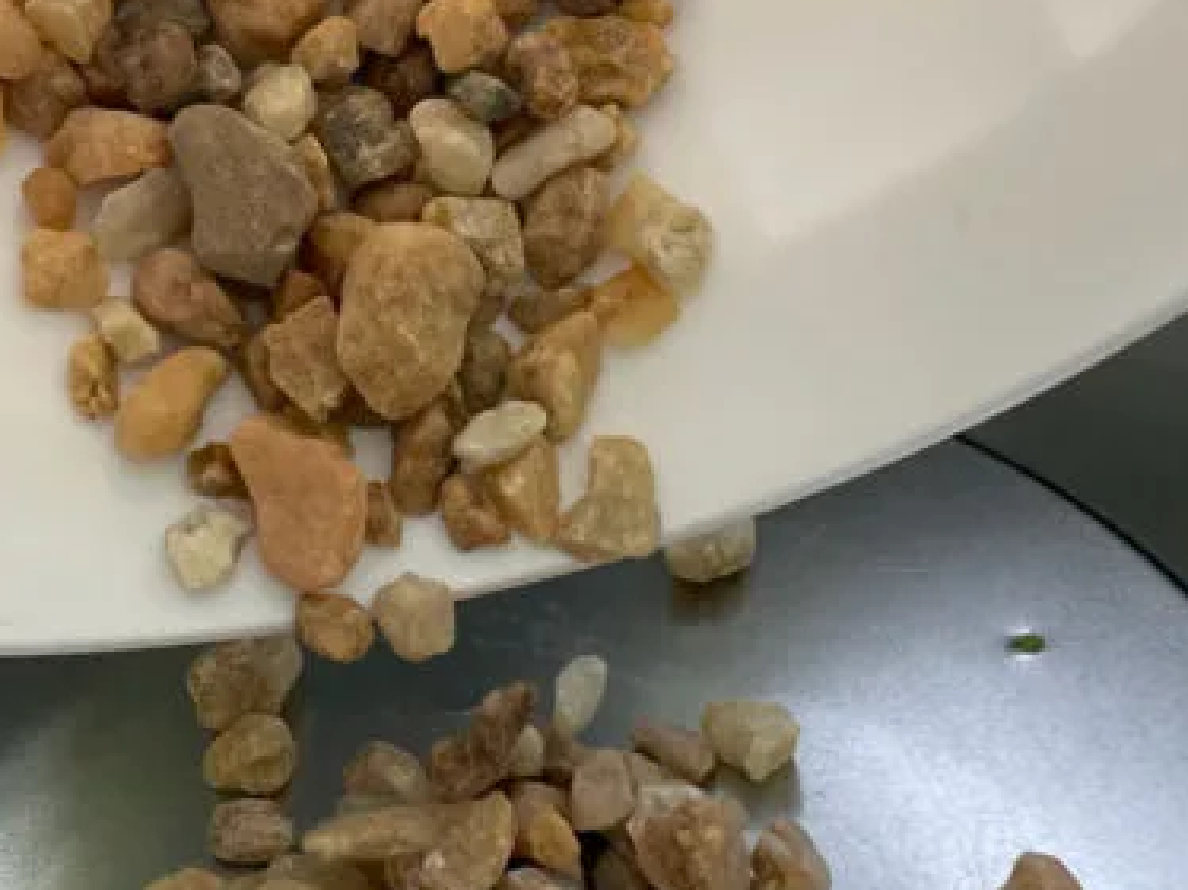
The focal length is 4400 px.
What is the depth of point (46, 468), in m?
0.58
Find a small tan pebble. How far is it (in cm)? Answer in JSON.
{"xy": [405, 316], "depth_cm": 56.7}
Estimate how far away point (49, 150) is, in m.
0.59
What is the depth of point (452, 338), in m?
0.57
